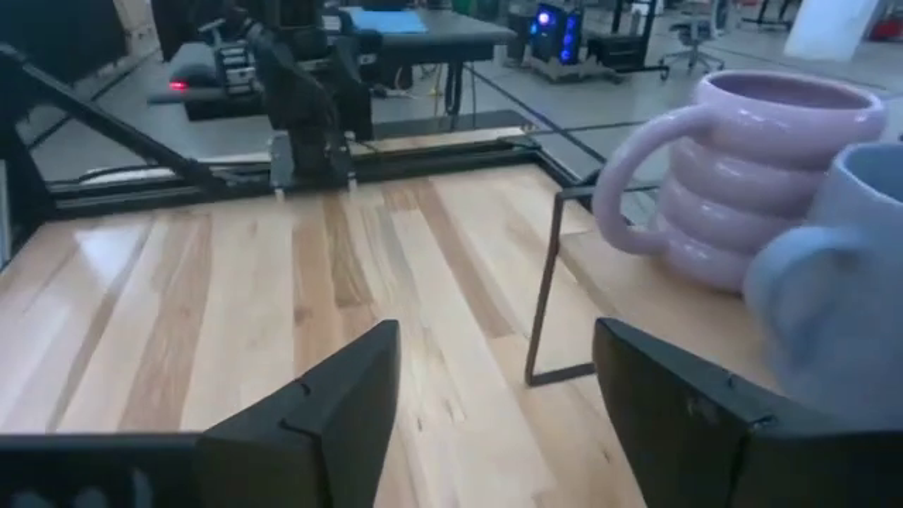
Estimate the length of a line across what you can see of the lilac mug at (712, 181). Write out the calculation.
True size ≈ 12.4 cm
Edge pixels: (647, 254), (807, 77)
Size in the image = √((807 − 647)² + (254 − 77)²) = 239 px
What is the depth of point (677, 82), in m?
4.696
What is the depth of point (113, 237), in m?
0.583
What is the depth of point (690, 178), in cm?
24.7
